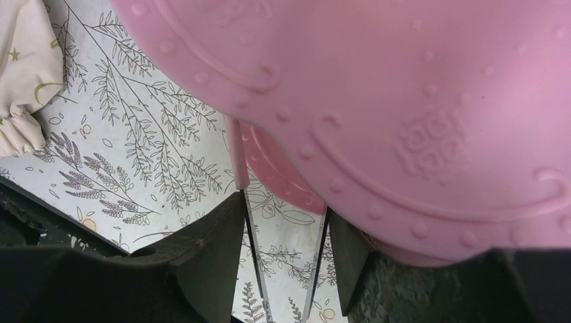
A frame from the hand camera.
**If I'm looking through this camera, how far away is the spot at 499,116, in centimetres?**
6.3 cm

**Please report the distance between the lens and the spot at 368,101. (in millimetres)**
69 mm

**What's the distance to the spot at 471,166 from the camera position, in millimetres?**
65 mm

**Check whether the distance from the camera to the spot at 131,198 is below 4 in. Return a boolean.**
false

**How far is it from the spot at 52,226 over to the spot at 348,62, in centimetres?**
23.6 cm

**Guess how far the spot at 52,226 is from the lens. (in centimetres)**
20.4 cm

